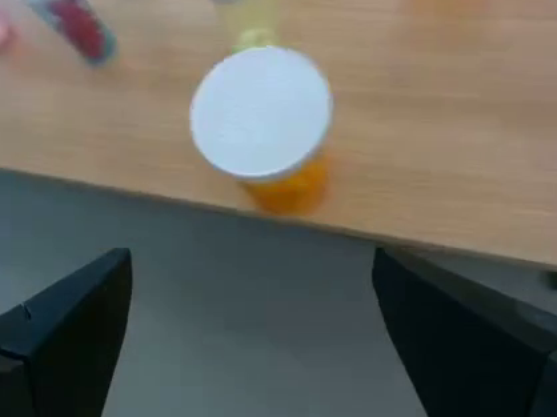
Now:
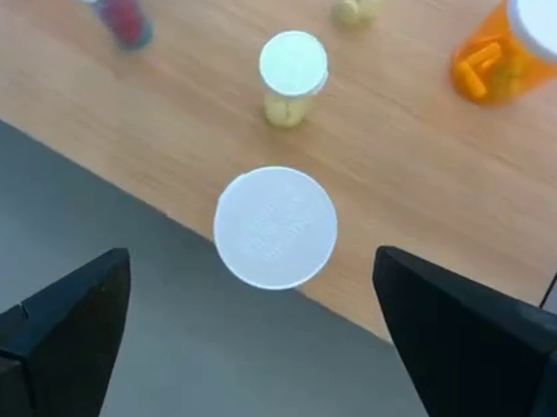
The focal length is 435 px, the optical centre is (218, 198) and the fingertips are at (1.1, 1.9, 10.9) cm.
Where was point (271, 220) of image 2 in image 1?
[250, 99]
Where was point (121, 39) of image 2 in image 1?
[86, 53]
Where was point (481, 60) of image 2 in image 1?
out of view
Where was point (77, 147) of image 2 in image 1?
[70, 165]
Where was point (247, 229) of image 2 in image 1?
[227, 119]
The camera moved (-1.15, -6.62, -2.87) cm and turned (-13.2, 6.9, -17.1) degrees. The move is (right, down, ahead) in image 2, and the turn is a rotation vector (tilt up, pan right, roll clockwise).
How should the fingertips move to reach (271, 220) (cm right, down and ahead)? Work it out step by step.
Same point in image 1: (250, 99)
Lens distortion: small
Without the rotation = (250, 99) rotated by (13.2, -6.9, 17.1) degrees = (244, -5)
Parallax in y = -5 - 220 = -225 px
Pixels from centre = -5 - 198 = -203 px
Depth = (focal length * move down - pixels from centre * move ahead) / parallax = (435 * (-6.62) - (-203) * (-2.87)) / (-225) = (-2879.7 - 582.61) / (-225) = -3462.31 / (-225) = 15.4 cm
Right of the camera = (x - centre x) * depth / focal length = (271 - 218) * 15.4 / 435 = 1.9 cm
Down from the camera = (y - centre y) * depth / focal length = (220 - 198) * 15.4 / 435 = 0.8 cm
From the fingertips = (right, down, depth) - fingertips = (1.9, 0.8, 15.4) - (1.1, 1.9, 10.9) = (0.8, -1.1, 4.5) cm
Is that point where the fingertips would close? no
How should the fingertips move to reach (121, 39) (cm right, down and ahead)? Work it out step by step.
Same point in image 1: (86, 53)
Lens distortion: small
Without the rotation = (86, 53) rotated by (13.2, -6.9, 17.1) degrees = (80, -127)
Parallax in y = -127 - 39 = -166 px
Pixels from centre = -127 - 198 = -325 px
Depth = (focal length * move down - pixels from centre * move ahead) / parallax = (435 * (-6.62) - (-325) * (-2.87)) / (-166) = (-2879.7 - 932.75) / (-166) = -3812.45 / (-166) = 23.0 cm
Right of the camera = (x - centre x) * depth / focal length = (121 - 218) * 23.0 / 435 = -5.1 cm
Down from the camera = (y - centre y) * depth / focal length = (39 - 198) * 23.0 / 435 = -8.4 cm
From the fingertips = (right, down, depth) - fingertips = (-5.1, -8.4, 23.0) - (1.1, 1.9, 10.9) = (-6.2, -10.3, 12.1) cm
Is that point where the fingertips would close? no
